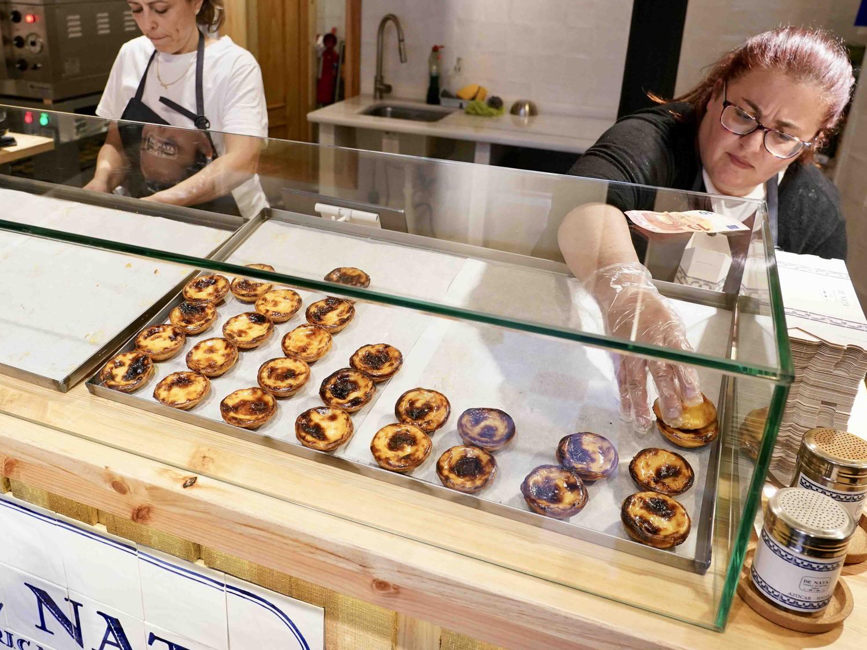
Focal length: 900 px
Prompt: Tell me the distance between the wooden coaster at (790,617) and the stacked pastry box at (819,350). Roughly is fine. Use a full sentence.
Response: A string stretched from the wooden coaster at (790,617) to the stacked pastry box at (819,350) would measure 0.24 meters.

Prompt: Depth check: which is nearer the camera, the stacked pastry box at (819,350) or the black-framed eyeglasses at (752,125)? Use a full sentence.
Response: Weighing the stacked pastry box at (819,350) against the black-framed eyeglasses at (752,125) for camera distance, the nearer is the stacked pastry box.

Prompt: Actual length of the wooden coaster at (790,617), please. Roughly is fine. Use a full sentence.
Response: At full length, the wooden coaster at (790,617) measures close to 0.10 meters.

